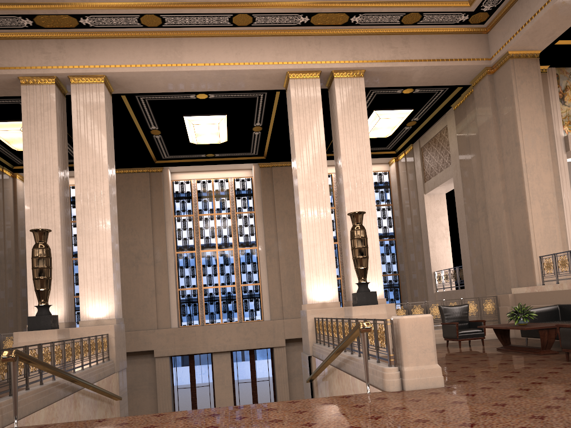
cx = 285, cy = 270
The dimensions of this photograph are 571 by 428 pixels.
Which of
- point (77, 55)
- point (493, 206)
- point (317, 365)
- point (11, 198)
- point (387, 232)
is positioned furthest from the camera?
point (387, 232)

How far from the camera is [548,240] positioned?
420 inches

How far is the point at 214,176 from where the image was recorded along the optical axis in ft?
59.5

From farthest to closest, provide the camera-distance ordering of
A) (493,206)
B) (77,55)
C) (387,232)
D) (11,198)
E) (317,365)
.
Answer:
(387,232) → (11,198) → (493,206) → (77,55) → (317,365)

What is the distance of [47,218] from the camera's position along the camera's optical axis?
1028cm

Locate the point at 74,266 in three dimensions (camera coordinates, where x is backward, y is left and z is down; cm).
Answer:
(-1735, 743, -13)

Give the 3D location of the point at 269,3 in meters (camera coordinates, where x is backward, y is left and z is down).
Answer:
(-10.10, 0.34, -5.50)

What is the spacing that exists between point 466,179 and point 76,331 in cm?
1041

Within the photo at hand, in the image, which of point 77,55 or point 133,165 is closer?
point 77,55

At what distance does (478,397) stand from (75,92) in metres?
10.0

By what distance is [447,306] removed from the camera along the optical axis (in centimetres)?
1001

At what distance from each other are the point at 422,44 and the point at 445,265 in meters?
7.24

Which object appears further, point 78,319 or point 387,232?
point 387,232

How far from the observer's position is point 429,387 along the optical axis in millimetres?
5389

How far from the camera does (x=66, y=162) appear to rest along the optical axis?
36.0 feet

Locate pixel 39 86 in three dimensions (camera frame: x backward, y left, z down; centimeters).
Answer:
(-1050, 526, -394)

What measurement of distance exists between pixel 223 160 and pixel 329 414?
1418 cm

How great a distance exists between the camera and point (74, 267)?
17.3 metres

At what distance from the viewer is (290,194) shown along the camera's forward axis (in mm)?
17759

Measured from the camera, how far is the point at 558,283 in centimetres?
984

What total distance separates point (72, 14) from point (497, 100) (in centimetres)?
950

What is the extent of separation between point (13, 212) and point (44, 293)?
9491 millimetres

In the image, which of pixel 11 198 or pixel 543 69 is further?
pixel 11 198
